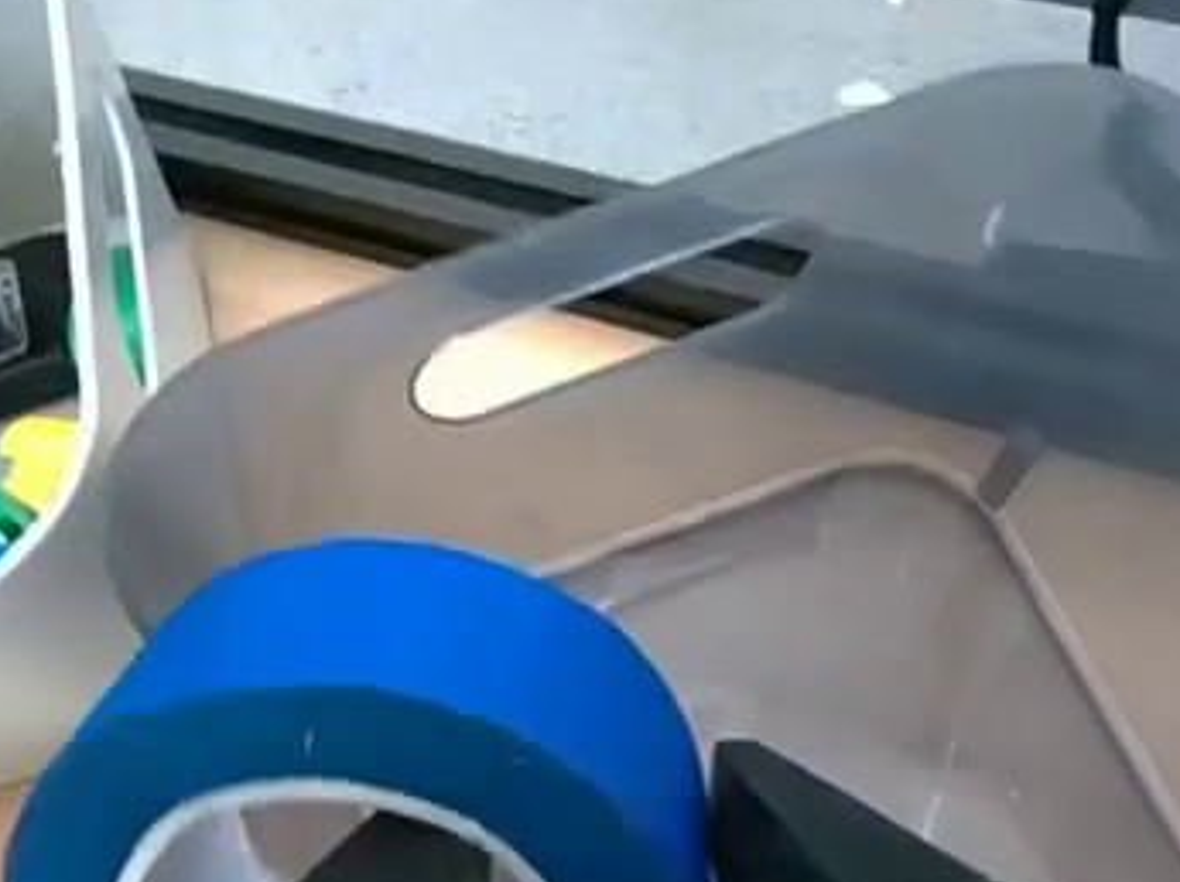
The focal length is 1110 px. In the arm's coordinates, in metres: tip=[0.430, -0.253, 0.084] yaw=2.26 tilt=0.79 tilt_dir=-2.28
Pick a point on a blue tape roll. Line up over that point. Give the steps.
Blue tape roll: pixel (371, 798)
Going straight down, the gripper lands at: (593, 788)
Error right in the picture: about -0.014 m
Error up in the picture: about -0.008 m
Picture right, in the arm's axes = (cos(yaw), sin(yaw)) = (cos(2.26), sin(2.26)) = (-0.636, 0.772)
Picture up, in the arm's axes = (-sin(yaw), cos(yaw)) = (-0.772, -0.636)
Move = error right * picture right + error up * picture up = -0.014 * (-0.636, 0.772) + (-0.008) * (-0.772, -0.636) = (0.015, -0.006) m
Target = tip + move = (0.430, -0.253) + (0.015, -0.006) = (0.445, -0.259) m
Distance to move = sqrt(0.015^2 + (-0.006)^2) = 0.016 m
Already lined up (within 0.02 m)? 0.016 < 0.02, so yes
